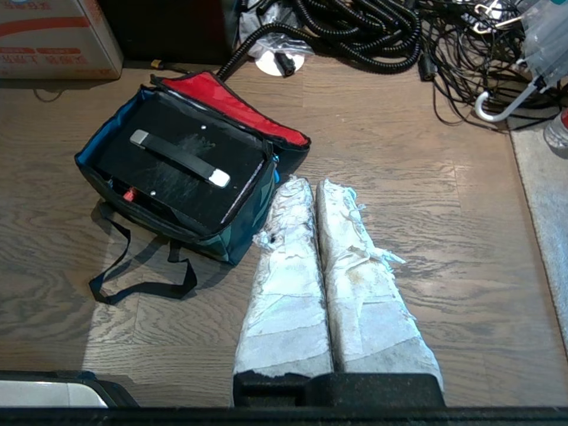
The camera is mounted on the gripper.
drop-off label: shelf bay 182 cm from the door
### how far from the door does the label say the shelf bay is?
182 cm

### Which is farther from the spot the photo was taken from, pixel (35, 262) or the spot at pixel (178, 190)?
pixel (35, 262)

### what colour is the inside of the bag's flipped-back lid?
red

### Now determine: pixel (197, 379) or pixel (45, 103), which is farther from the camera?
pixel (45, 103)

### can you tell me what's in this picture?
an open bag with a black, handled object inside sits on a wood floor next to two gripper fingers wrapped in worn pale material, with a cardboard box, a black corrugated hose and tangled cables behind.

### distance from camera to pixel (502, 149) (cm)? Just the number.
82.1

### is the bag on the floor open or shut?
open

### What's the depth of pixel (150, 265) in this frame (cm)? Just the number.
72.2

